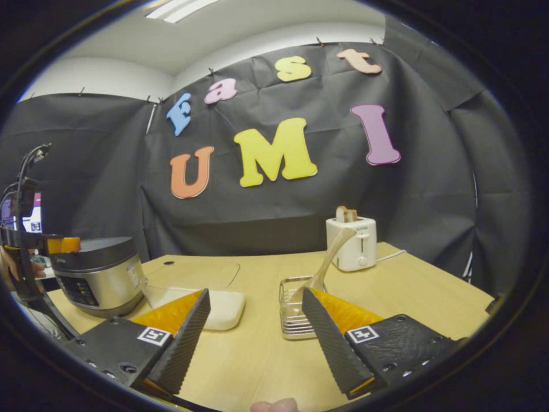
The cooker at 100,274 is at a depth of 22.2 centimetres.
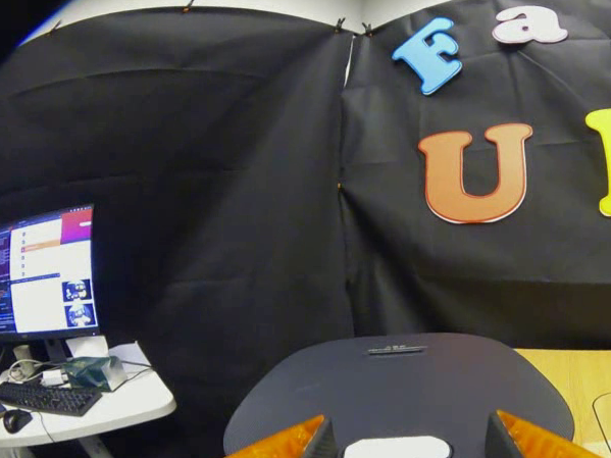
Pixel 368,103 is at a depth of 98.6 centimetres.
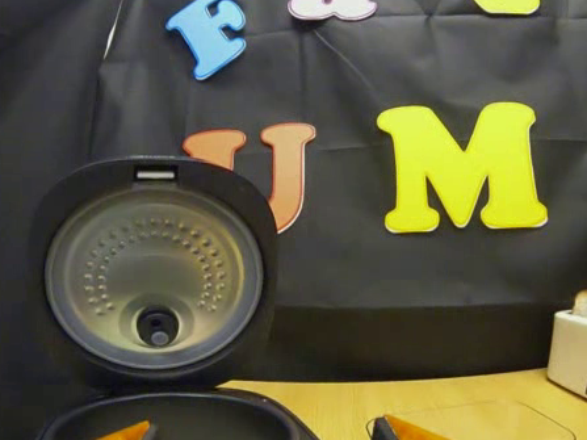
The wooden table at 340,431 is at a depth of 53.9 centimetres.
